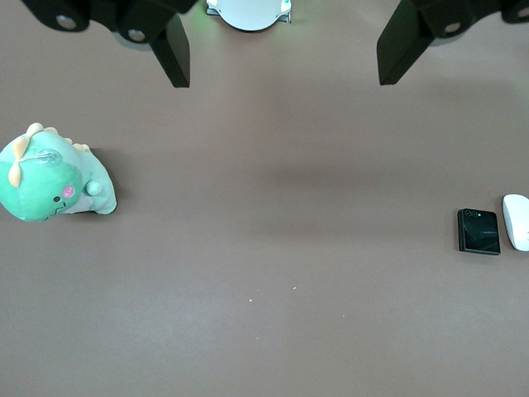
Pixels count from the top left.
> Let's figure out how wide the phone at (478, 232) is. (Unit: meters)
Approx. 0.078 m.
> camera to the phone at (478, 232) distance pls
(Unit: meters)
Approx. 0.606 m.
